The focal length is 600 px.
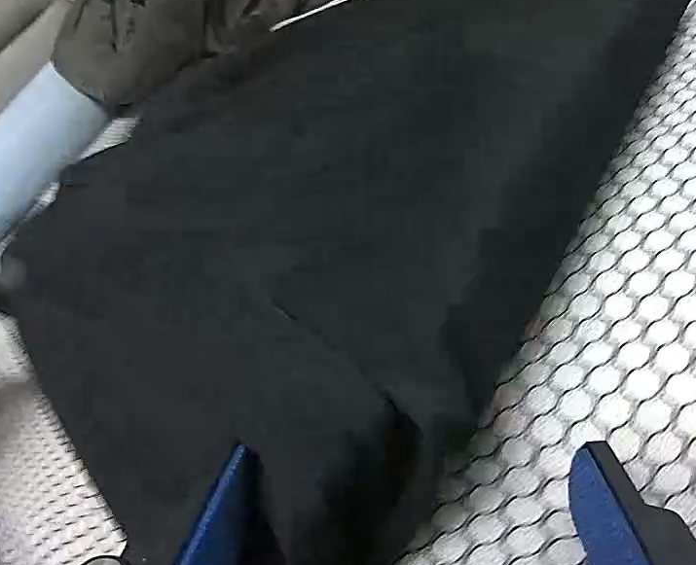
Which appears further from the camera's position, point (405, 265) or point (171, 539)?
point (405, 265)

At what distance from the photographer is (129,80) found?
688mm

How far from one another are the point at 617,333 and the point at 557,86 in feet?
0.25

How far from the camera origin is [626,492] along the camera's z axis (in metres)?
0.08

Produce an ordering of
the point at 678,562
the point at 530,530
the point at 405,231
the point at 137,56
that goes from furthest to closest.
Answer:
1. the point at 137,56
2. the point at 405,231
3. the point at 530,530
4. the point at 678,562

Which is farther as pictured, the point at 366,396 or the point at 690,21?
the point at 690,21

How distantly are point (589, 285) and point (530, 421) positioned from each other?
40mm

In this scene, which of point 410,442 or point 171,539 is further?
point 410,442

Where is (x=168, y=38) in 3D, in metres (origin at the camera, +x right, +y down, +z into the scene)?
(-0.224, -0.298, 0.669)

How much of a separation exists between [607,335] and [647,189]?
5.0cm

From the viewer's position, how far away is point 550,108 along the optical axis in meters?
0.16

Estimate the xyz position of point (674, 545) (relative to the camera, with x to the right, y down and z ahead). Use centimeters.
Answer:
(4.5, 3.7, 6.9)

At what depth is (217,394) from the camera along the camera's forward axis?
14.3cm

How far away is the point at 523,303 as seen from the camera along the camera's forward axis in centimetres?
13.7

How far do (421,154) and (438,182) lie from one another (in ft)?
0.06

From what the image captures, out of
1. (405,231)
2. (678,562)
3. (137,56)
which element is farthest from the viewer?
(137,56)

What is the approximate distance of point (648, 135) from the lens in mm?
165

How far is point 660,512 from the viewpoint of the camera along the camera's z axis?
0.250 feet

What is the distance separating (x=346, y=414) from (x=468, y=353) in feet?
0.10

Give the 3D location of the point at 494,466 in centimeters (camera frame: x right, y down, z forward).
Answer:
(3.2, 4.1, 12.5)

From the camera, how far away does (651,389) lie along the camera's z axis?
0.376 ft

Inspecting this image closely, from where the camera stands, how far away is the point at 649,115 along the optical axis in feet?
0.56

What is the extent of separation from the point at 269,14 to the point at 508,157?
1.942 ft
